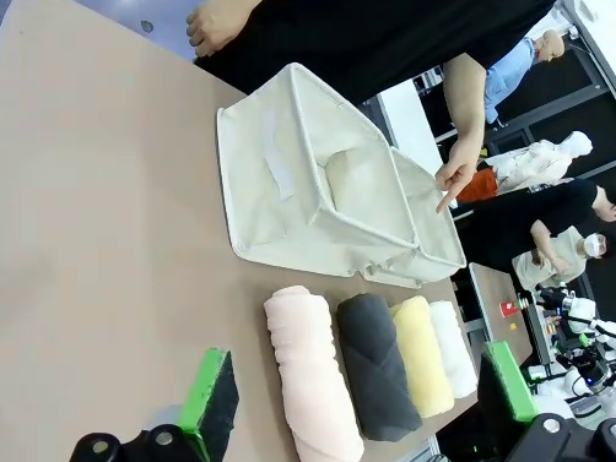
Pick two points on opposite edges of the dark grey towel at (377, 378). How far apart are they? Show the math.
Actual span ≈ 21.0 cm
Opposite edges: (355, 296), (395, 440)
Span in the image = √((395 − 355)² + (440 − 296)²) = 149 px
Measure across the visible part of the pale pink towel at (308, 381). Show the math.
Actual span ≈ 6.7 cm
Opposite edges: (282, 388), (340, 373)
Span in the image = √((340 − 282)² + (388 − 373)²) = 60 px
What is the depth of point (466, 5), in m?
0.663
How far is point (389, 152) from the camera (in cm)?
74.1
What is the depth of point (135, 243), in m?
0.388
